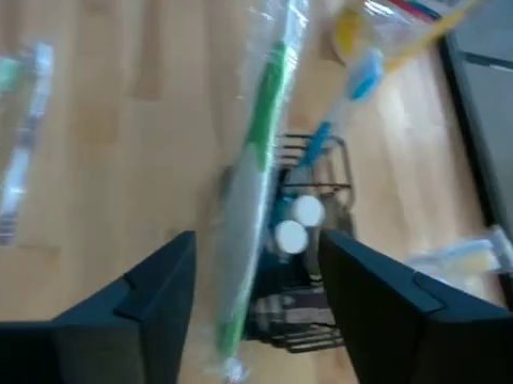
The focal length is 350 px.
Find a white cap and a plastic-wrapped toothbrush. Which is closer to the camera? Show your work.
White cap: pixel (291, 233), depth ≈ 24.0 cm
Plastic-wrapped toothbrush: pixel (39, 59), depth ≈ 31.6 cm
Comparison: 24.0 < 31.6
Closer to the camera: white cap
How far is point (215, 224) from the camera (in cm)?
33.2
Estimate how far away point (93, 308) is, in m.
0.060
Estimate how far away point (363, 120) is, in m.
0.428
